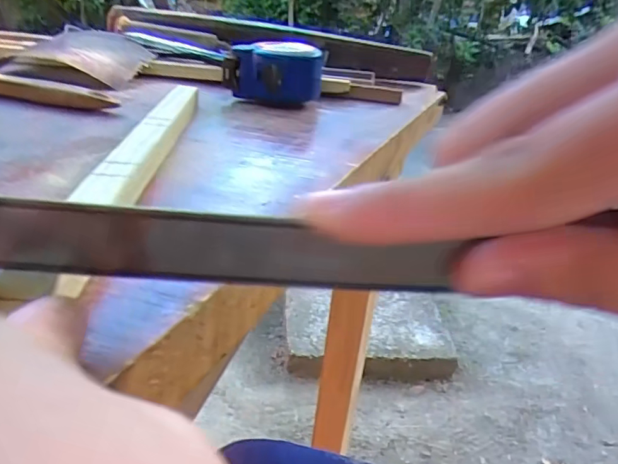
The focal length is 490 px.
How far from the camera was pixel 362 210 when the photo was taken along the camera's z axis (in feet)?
0.362

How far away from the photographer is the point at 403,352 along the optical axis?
4.648 ft

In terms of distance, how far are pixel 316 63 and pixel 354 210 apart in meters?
0.287

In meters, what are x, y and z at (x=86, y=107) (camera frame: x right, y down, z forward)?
(-0.139, -0.078, 0.304)

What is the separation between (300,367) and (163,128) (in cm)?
119.1

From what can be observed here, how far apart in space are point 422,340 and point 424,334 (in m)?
0.027

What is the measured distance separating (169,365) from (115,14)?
521 mm

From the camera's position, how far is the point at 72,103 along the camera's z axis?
304mm

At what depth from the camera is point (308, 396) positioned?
1355mm

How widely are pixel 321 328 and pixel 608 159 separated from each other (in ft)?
4.563

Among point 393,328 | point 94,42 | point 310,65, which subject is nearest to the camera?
point 310,65

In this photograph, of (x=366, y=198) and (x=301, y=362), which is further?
(x=301, y=362)

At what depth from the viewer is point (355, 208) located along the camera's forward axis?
0.364ft

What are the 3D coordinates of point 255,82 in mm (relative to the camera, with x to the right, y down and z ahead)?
(-40, -111, 361)

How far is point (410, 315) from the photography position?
155.5cm

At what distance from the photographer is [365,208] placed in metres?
0.110

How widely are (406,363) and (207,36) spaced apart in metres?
1.126

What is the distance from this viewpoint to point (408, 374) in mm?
1384

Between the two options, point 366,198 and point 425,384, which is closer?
point 366,198

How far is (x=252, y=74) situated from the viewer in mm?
360

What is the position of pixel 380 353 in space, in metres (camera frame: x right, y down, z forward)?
(0.206, 0.350, 1.401)

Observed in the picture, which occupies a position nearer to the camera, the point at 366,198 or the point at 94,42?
the point at 366,198

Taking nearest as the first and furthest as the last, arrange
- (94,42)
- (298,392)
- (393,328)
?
(94,42) < (298,392) < (393,328)
